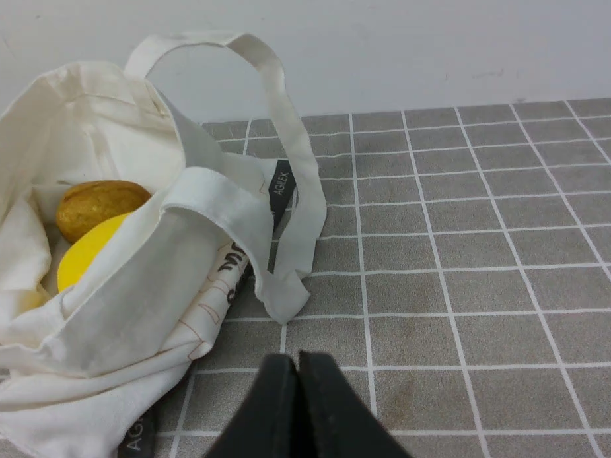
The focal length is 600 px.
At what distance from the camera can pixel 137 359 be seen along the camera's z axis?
283 millimetres

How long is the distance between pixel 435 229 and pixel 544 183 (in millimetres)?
95

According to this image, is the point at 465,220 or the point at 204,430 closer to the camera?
the point at 204,430

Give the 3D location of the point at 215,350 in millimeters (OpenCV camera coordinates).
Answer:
(-51, 69, 338)

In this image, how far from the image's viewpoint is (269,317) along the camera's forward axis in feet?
1.168

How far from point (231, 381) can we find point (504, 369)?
0.467ft

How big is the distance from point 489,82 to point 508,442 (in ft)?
1.151

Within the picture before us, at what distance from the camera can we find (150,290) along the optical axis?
0.282m

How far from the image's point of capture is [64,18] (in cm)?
52.0

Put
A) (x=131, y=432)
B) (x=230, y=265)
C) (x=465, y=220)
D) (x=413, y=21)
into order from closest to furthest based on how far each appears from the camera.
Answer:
(x=131, y=432) → (x=230, y=265) → (x=465, y=220) → (x=413, y=21)

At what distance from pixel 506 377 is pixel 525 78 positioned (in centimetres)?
31.7

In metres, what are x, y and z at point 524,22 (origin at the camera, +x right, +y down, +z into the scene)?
(0.177, -0.167, 0.502)

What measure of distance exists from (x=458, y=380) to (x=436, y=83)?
31.3cm

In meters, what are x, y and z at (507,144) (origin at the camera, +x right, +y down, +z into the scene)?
(0.161, -0.067, 0.491)

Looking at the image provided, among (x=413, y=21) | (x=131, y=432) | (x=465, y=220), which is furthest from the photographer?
(x=413, y=21)

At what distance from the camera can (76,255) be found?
314mm

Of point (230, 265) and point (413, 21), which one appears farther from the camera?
point (413, 21)

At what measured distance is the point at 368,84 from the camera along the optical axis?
0.545 meters

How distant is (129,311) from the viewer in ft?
0.906

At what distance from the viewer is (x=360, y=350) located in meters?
0.330

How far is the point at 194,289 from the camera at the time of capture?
306 mm

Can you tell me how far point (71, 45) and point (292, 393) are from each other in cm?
52.5
